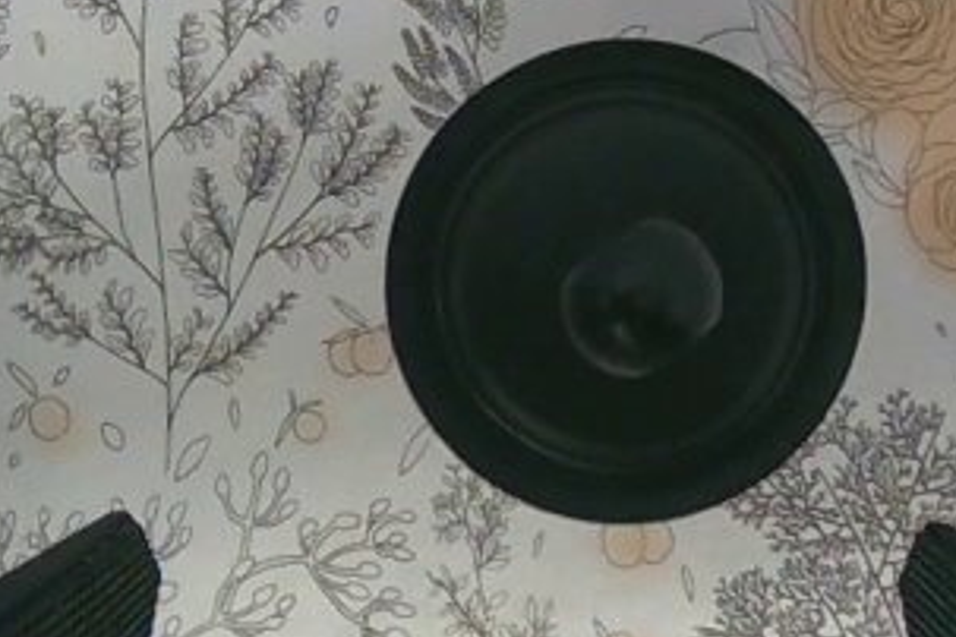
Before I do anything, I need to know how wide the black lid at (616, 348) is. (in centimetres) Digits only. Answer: 6.0
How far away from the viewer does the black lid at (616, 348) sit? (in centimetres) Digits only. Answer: 16.0
